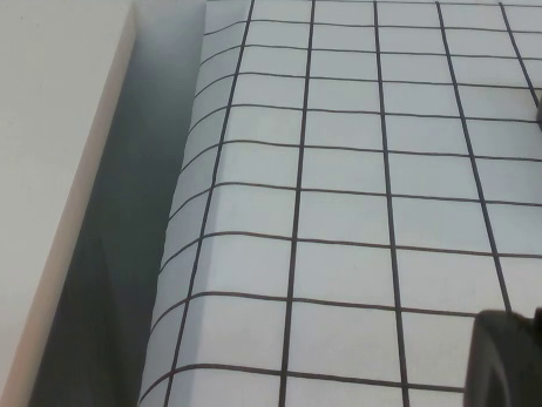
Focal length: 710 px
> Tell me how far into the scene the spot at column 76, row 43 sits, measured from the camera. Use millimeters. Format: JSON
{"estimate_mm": 501}
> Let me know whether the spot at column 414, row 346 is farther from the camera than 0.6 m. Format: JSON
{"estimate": false}
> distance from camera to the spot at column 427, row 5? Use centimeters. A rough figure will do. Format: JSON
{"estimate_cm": 53}
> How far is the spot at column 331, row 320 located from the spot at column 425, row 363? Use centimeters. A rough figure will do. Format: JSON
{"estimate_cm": 4}
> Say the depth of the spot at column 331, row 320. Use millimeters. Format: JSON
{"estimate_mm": 305}
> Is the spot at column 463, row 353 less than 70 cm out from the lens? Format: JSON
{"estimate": true}
